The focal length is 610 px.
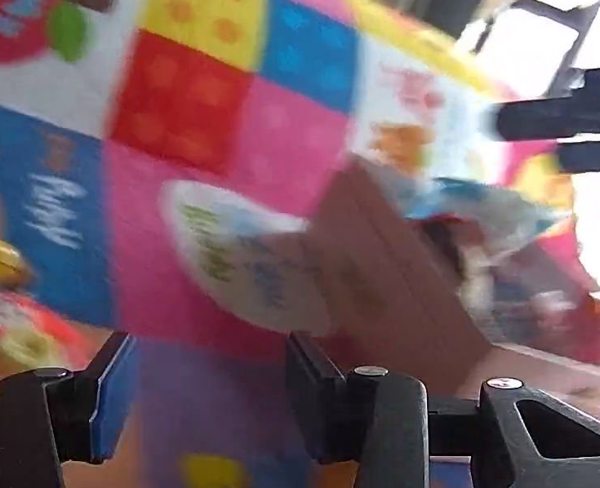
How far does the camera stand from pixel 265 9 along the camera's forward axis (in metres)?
0.483

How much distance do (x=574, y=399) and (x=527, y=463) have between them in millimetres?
241

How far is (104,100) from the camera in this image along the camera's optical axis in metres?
0.399

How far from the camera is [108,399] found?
10.2 centimetres

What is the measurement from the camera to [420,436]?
0.084 m

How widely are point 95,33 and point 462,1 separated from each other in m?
0.929

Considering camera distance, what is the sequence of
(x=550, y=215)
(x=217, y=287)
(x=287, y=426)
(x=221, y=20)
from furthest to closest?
(x=221, y=20) → (x=550, y=215) → (x=217, y=287) → (x=287, y=426)

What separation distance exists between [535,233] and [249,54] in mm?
255

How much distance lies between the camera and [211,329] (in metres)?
0.277

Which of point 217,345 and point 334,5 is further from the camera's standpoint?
point 334,5

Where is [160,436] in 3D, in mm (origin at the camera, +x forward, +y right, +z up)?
(205, -48, -69)

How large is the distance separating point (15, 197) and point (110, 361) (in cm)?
20.2

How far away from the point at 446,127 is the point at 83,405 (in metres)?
0.534

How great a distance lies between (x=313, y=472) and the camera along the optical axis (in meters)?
0.230

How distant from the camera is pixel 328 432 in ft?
0.343

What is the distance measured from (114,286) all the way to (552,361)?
8.04 inches

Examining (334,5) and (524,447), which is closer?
(524,447)

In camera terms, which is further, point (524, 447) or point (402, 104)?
point (402, 104)

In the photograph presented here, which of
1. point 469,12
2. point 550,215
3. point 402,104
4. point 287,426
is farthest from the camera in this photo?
point 469,12

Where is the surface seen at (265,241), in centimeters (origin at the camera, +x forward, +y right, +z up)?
(38.6, -2.2, 0.2)

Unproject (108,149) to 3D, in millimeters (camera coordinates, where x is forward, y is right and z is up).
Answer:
(381, -124, 61)

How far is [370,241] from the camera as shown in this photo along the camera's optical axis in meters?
0.345

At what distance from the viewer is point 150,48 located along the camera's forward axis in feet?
1.372
